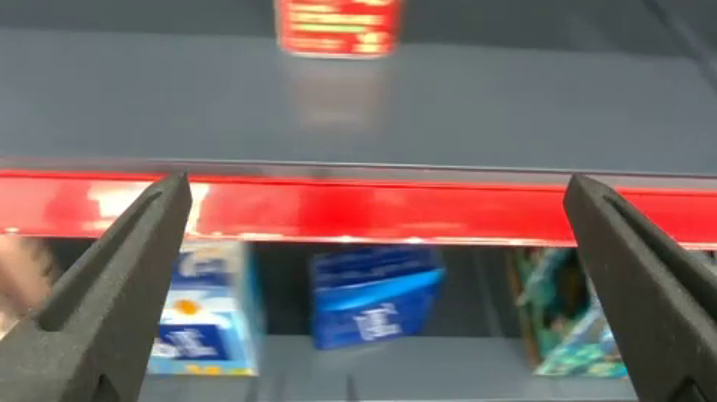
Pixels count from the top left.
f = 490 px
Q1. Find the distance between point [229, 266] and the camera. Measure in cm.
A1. Approximately 45.7 cm.

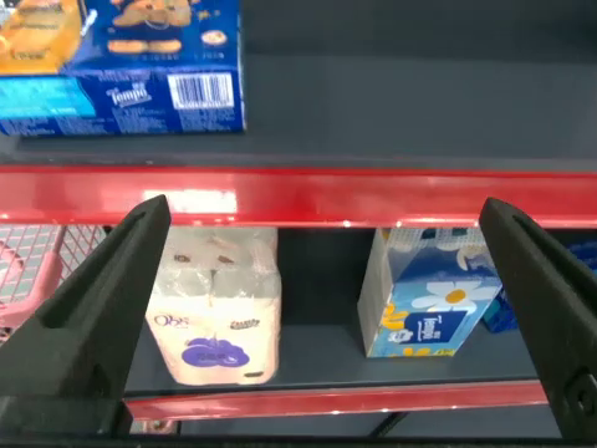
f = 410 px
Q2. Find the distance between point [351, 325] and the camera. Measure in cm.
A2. Approximately 61.4 cm.

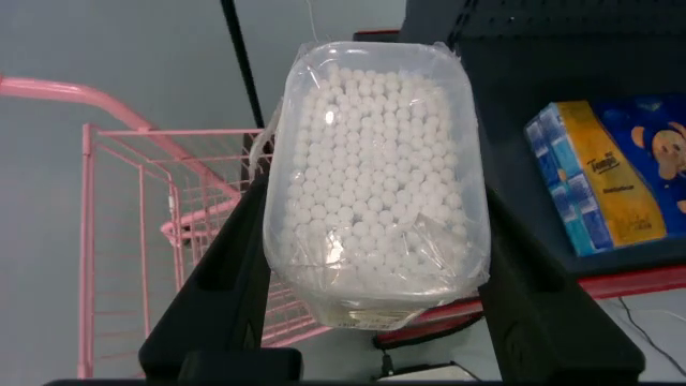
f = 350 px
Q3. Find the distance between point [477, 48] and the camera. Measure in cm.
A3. Approximately 41.0 cm.

